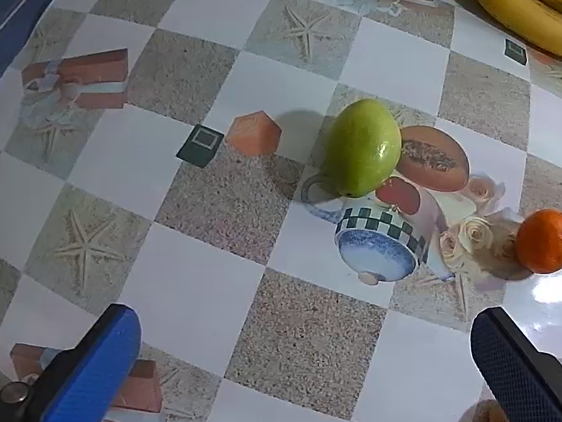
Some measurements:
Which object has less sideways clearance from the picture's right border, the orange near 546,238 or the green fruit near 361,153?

the orange

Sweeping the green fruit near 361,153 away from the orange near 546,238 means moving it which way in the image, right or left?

left

